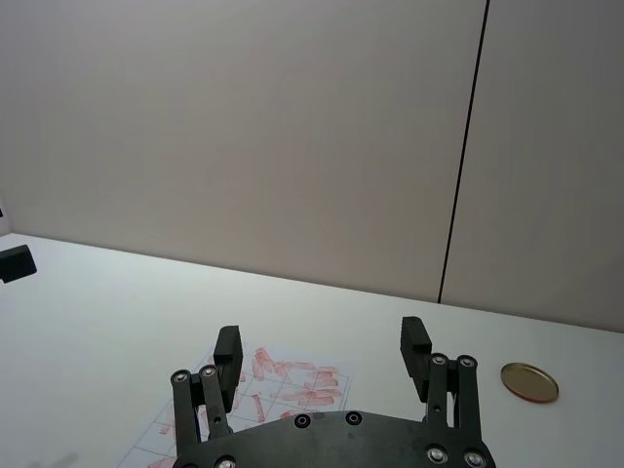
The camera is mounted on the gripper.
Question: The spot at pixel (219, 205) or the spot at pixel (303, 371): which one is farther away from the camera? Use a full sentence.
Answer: From the camera's viewpoint, the farther of the spot at pixel (219, 205) and the spot at pixel (303, 371) is the spot at pixel (219, 205).

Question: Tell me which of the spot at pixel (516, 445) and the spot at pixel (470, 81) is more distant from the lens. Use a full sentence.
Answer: Of the two, the spot at pixel (516, 445) and the spot at pixel (470, 81), the farther is the spot at pixel (470, 81).

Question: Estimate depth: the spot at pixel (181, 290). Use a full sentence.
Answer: The range from the camera to the spot at pixel (181, 290) is 0.66 m.

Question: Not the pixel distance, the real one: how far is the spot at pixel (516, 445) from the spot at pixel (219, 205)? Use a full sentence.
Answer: The distance from the spot at pixel (516, 445) to the spot at pixel (219, 205) is 0.58 m.

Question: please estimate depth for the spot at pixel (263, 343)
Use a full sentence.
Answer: The camera sees the spot at pixel (263, 343) at a depth of 0.55 m.

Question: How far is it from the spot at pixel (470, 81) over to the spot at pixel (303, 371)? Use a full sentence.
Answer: The spot at pixel (470, 81) and the spot at pixel (303, 371) sit about 0.48 m from each other.

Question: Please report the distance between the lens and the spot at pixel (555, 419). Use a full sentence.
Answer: Measured from the camera, the spot at pixel (555, 419) is 0.46 m away.

